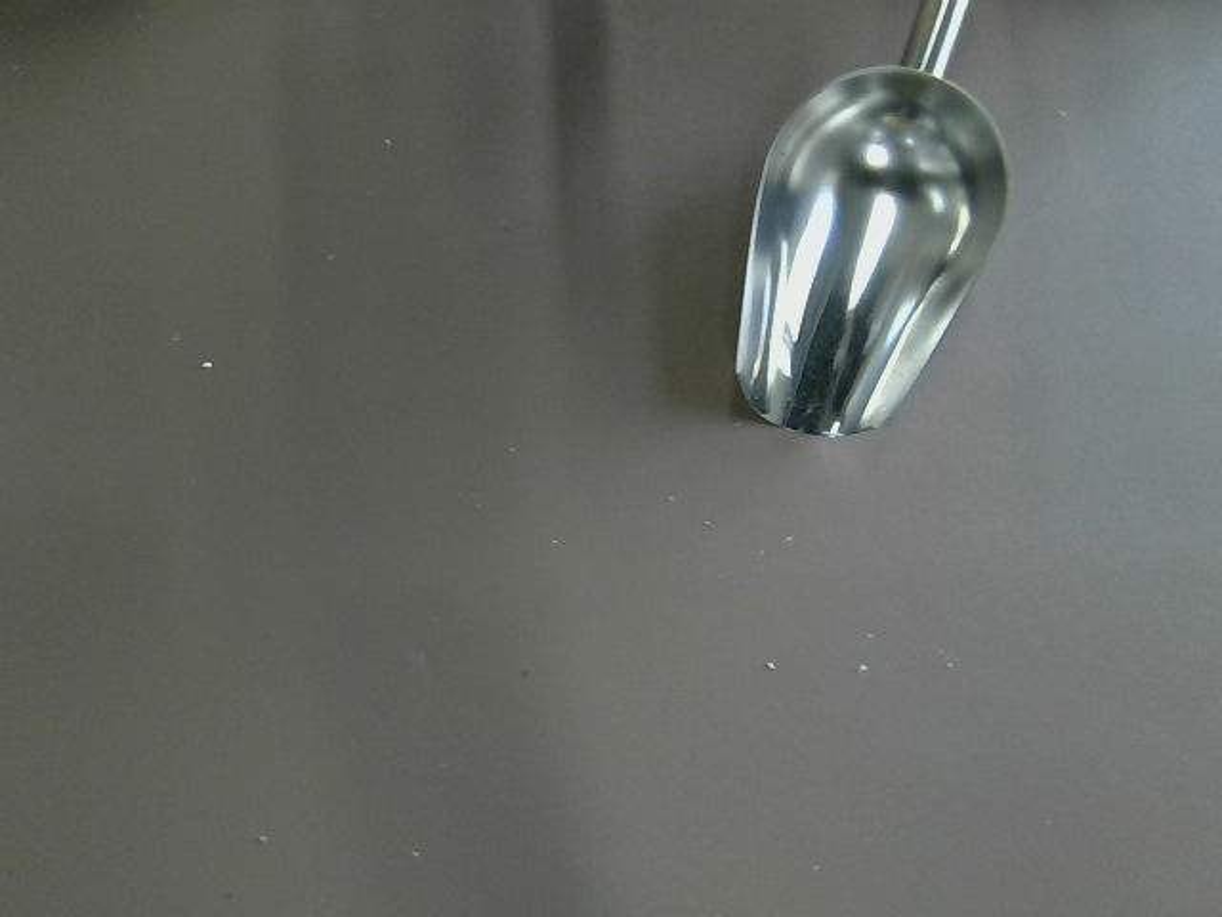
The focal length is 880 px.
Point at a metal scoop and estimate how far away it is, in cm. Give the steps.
Location: (881, 201)
Endpoints: (847, 432), (899, 67)
Apparent size = √((899 − 847)² + (432 − 67)²) = 369 px
Real size ≈ 14.7 cm
Distance = focal length × real size ÷ apparent size = 880 × 14.7 ÷ 369 = 35.1 cm
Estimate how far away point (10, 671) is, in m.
0.377
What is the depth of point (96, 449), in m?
0.383
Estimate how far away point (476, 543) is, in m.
0.383
